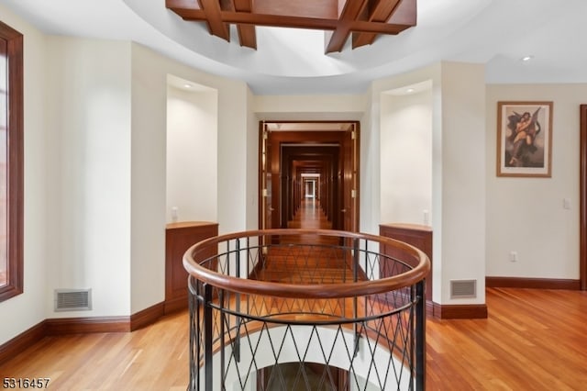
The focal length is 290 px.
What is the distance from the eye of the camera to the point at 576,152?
3.68 metres

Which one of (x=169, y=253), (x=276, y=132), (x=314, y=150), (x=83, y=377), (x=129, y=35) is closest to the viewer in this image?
(x=83, y=377)

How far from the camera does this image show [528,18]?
2.22 metres

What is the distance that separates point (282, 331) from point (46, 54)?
3.41 metres

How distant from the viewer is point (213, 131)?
347 centimetres

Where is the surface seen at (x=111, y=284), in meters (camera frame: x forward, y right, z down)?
(2.63, -1.67, 0.81)

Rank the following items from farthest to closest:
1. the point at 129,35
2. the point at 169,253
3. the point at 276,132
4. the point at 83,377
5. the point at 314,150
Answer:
the point at 314,150, the point at 276,132, the point at 169,253, the point at 129,35, the point at 83,377

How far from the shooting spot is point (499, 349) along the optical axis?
2430 mm

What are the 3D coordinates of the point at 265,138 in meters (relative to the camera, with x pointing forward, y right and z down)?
(4.40, -0.43, -0.88)

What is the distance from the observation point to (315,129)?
622 centimetres

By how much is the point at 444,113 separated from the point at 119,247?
3.44 metres

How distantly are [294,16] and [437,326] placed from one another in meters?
3.14

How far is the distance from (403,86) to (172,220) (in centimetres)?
313

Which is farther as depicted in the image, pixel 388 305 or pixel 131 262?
pixel 388 305

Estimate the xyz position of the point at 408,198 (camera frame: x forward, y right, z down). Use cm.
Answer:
(354, 143, 4)

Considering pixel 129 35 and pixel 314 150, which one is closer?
pixel 129 35

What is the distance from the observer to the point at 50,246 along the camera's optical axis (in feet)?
8.40

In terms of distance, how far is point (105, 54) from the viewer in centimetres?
259

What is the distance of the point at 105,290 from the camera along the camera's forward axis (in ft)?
8.61

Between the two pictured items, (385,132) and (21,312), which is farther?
(385,132)

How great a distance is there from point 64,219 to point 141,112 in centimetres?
119

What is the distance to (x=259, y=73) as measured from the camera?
3.22m

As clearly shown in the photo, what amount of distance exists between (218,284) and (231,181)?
2375mm
